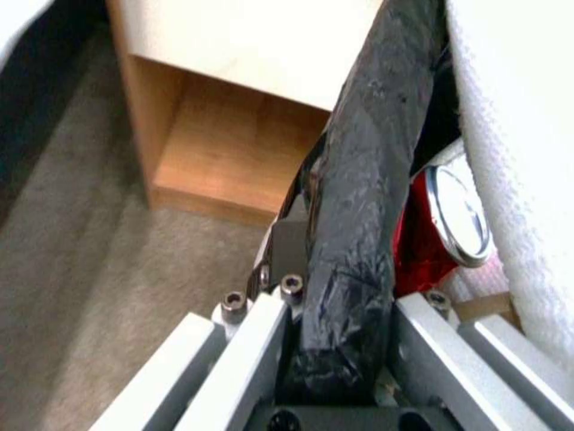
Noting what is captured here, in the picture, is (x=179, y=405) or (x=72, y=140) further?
(x=72, y=140)

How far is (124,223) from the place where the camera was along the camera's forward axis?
564mm

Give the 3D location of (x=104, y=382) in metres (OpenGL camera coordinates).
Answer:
(-0.291, -0.202, -0.466)

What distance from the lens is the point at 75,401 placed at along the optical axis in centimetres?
45.1

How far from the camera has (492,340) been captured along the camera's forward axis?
7.6cm

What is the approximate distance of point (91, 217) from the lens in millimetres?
555

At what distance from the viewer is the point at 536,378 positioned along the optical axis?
6.7 cm

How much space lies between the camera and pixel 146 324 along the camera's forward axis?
20.07 inches

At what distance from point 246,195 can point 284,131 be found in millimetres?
154

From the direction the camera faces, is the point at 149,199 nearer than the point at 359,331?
No

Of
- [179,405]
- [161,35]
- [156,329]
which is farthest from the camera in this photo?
[156,329]

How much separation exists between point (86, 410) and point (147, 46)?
42.2cm

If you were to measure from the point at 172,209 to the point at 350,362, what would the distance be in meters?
0.58

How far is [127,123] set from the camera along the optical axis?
646 mm

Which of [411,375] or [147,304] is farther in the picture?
[147,304]

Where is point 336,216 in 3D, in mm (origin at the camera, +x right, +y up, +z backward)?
(15, 0, -86)

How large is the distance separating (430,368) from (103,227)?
2.014ft

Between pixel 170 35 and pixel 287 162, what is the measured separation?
0.33 metres

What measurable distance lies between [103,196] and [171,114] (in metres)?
0.18

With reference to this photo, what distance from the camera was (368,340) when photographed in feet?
0.26

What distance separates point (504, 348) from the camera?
0.242ft

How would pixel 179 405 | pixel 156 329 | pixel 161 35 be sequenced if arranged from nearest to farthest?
pixel 179 405, pixel 161 35, pixel 156 329

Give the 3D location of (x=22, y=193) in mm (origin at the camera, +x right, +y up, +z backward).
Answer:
(-494, 31, -544)
